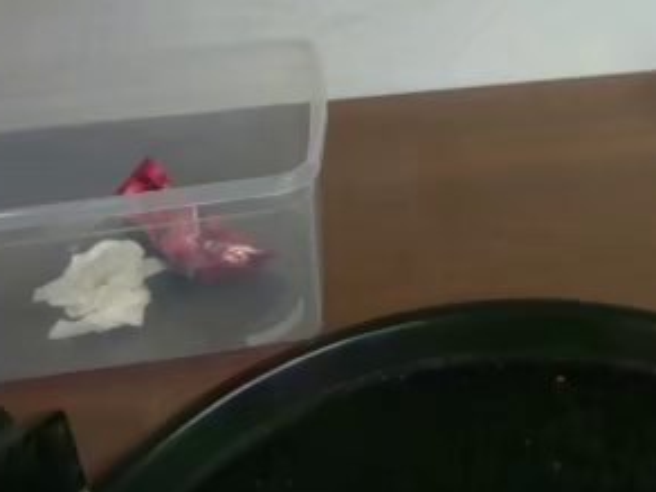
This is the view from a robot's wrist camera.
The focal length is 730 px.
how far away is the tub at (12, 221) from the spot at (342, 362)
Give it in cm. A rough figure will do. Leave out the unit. 15
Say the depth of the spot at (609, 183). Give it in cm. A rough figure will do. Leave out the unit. 46
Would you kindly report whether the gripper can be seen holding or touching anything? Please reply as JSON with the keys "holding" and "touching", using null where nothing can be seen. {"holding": null, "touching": null}
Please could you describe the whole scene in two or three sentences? A clear container sits on a brown surface, with a crumpled white item and a shiny red wrapper-like item inside it. A large, dark, round-edged object fills the lower right of the view, and a small dark shape shows at the lower left corner. Behind the brown surface is a pale, whitish area.
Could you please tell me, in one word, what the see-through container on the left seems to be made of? Plastic
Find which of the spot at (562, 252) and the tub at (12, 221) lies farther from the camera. spot at (562, 252)
